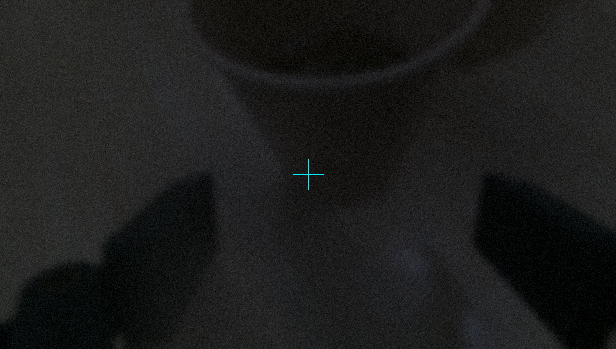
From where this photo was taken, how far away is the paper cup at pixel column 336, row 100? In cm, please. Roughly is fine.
7
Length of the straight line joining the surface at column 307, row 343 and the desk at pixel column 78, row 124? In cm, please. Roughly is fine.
16
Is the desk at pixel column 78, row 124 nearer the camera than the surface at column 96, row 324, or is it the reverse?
surface at column 96, row 324
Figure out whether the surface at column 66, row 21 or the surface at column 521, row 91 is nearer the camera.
surface at column 521, row 91
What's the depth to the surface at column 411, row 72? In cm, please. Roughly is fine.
6
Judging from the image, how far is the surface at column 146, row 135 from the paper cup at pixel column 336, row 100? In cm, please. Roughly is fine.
14
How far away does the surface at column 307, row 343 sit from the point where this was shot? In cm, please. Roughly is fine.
12
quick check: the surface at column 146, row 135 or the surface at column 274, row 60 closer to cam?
surface at column 274, row 60
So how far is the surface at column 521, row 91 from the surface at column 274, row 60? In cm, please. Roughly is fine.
12
